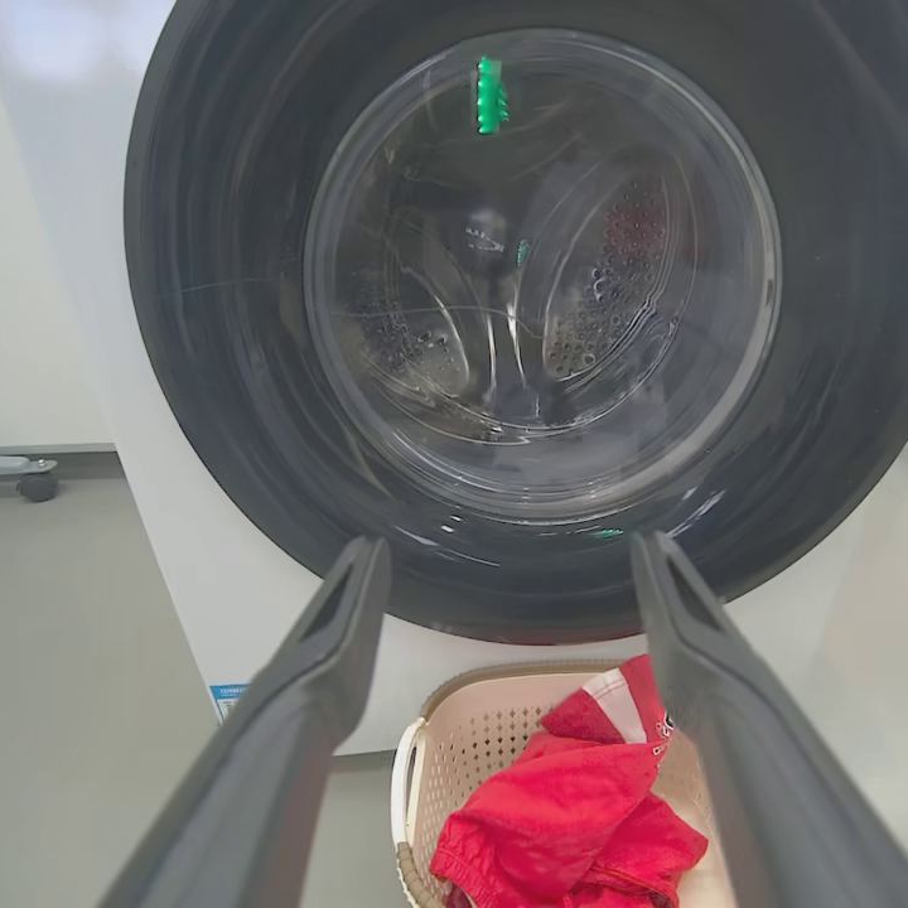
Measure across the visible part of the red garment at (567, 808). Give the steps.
Physical size: about 15.7 cm
Endpoints: (435, 851), (653, 781)
Size in pixels = sqrt((653 - 435)^2 + (851 - 781)^2) = 229 px
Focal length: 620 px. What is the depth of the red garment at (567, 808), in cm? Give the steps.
Depth = focal length * physical size / size in pixels = 620 * 15.7 / 229 = 42.5 cm
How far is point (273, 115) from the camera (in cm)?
32.4
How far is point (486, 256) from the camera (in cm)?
42.8
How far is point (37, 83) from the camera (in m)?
0.315
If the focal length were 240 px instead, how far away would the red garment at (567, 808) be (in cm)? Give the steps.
Depth = focal length * physical size / size in pixels = 240 * 15.7 / 229 = 16.5 cm
